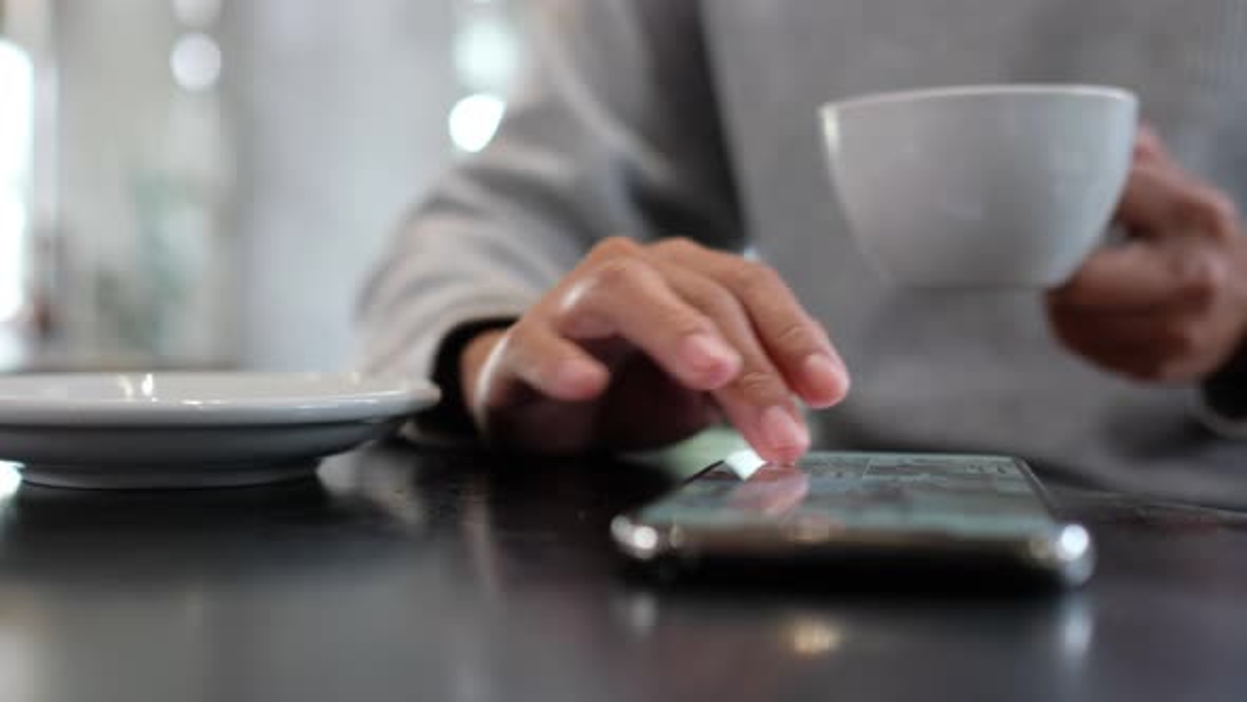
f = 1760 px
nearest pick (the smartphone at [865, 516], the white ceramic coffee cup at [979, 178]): The smartphone
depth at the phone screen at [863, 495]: 33.4 cm
